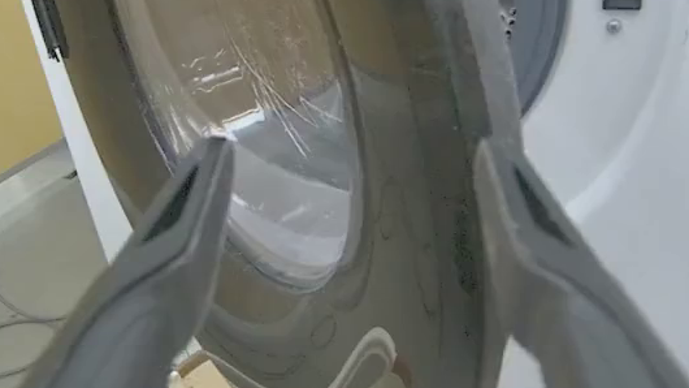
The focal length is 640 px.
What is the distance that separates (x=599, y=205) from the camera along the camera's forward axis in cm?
43.7

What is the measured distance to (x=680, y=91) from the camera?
0.37 metres

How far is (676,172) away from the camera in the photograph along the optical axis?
40.0 centimetres

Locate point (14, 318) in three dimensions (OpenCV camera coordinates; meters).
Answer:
(-0.482, 0.181, 0.949)

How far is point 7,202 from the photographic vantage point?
47.16 inches

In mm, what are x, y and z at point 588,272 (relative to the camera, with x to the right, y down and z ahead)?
(30, 10, 81)

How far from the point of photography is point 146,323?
0.08 m

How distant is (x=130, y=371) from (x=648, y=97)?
39.8 centimetres

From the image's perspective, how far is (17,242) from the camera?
1123mm

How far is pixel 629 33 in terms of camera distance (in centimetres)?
38.2

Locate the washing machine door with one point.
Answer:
[412, 177]

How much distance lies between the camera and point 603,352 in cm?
7.3
